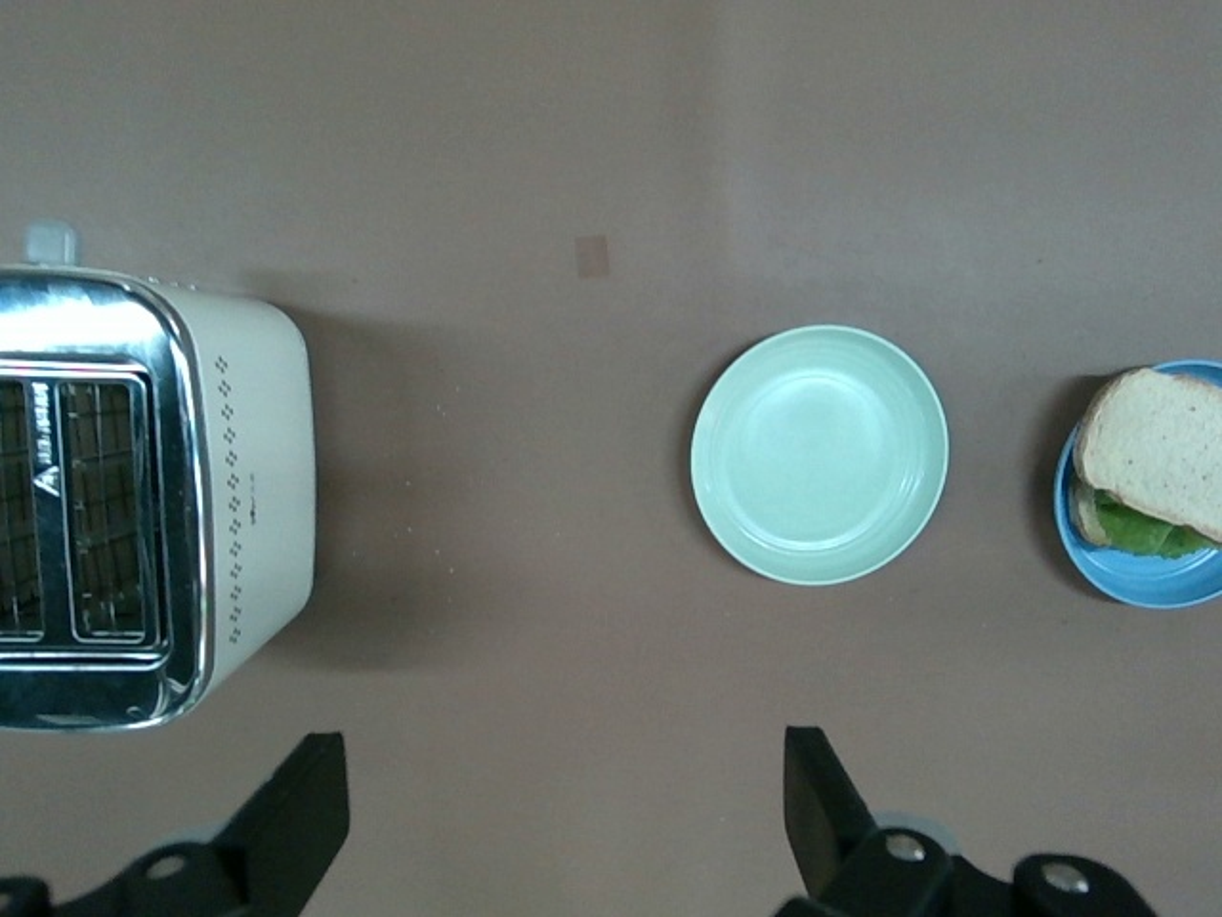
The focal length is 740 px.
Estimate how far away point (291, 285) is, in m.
0.548
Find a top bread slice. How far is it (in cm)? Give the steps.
Position in the image: (1148, 447)
Edge pixels: (1144, 513), (1169, 374)
Span in the image = sqrt((1169 - 1144)^2 + (513 - 374)^2) = 141 px
True span ≈ 10.4 cm
Depth = focal length * true span / span in the image = 740 * 10.4 / 141 = 54.6 cm
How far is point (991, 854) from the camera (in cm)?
64.6
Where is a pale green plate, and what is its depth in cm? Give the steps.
Position in the image: (821, 444)
Edge pixels: (692, 454), (948, 454)
Span in the image = 948 - 692 = 256 px
True span ≈ 19.8 cm
Depth = focal length * true span / span in the image = 740 * 19.8 / 256 = 57.2 cm
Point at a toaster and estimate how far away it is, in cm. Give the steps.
Position in the image: (159, 419)
Edge pixels: (157, 283), (157, 723)
Span in the image = 723 - 283 = 440 px
True span ≈ 23.9 cm
Depth = focal length * true span / span in the image = 740 * 23.9 / 440 = 40.2 cm
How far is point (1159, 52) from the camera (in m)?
0.553
